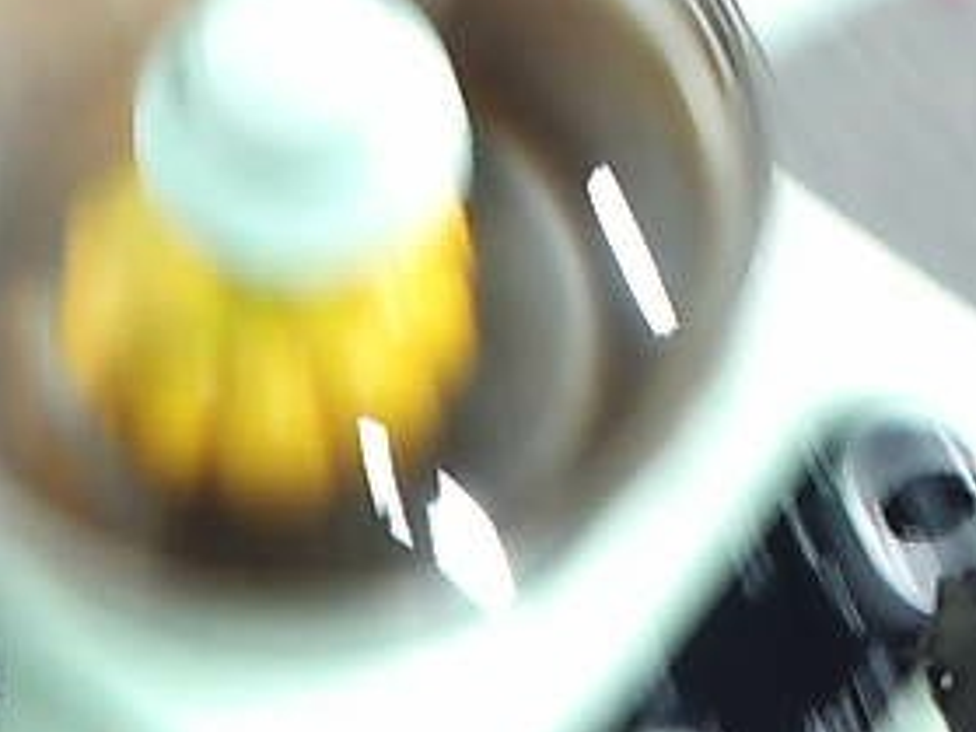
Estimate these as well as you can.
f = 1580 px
> How wide is the lid knob at column 306, row 106 from the gripper's point of view?
(A) 102 mm
(B) 21 mm
(C) 46 mm
(D) 223 mm
(C)
> How far away does the lid knob at column 306, row 106 sit from the point where this was shot?
(A) 217 mm
(B) 344 mm
(A)
